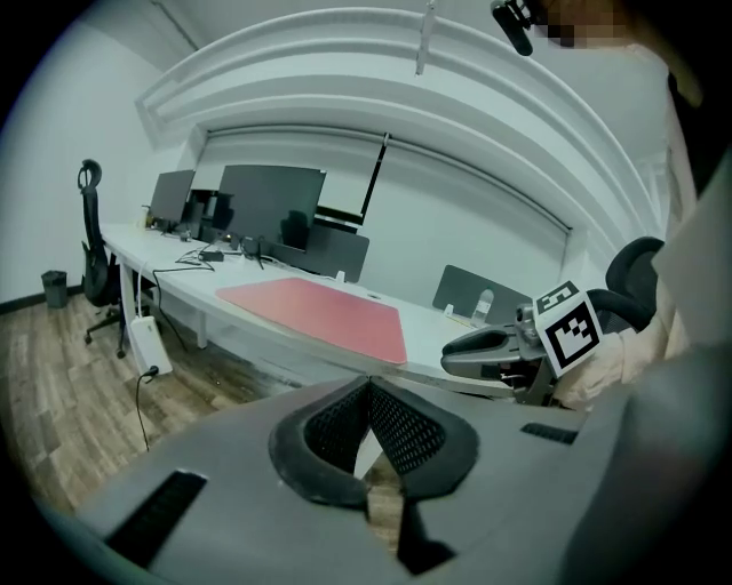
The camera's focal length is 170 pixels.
**Question:** depth from camera for the spot at <382, 286>
Answer in meters.
**Answer:** 1.152

**Question:** What's the range from the camera to the spot at <349, 291>? Answer in meters.
**Answer:** 0.722

**Question:** Based on this photo, what's the distance between the spot at <499, 307> and the spot at <361, 392>? Answer in meters.
**Answer:** 1.063

**Question:** What's the depth of the spot at <327, 430> in this frame? Answer in meters.
**Answer:** 0.067

**Question:** What distance separates the spot at <286, 336> from the camera? Answer in meters.
**Answer:** 0.303

**Question:** Checking: how far is the spot at <347, 152> from my camera right now? Answer in meters.
**Answer:** 1.010

